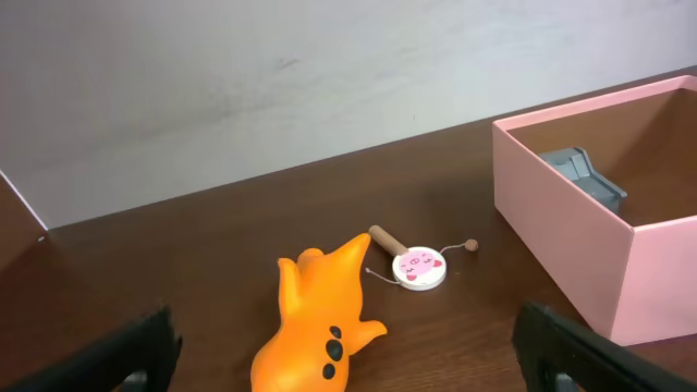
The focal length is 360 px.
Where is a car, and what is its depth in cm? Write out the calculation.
Location: (588, 176)
Edges: (557, 150), (623, 200)
Size in the image = √((623 − 557)² + (200 − 150)²) = 83 px
Physical size ≈ 6.6 cm
Distance = focal length × physical size / size in the image = 360 × 6.6 / 83 = 28.6 cm
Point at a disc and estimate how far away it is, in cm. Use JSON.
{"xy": [419, 268], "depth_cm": 32.7}
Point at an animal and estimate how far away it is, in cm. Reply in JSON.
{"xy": [321, 317], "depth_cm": 24.4}
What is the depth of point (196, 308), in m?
0.370
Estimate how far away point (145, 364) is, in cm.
8.1
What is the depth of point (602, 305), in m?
0.234
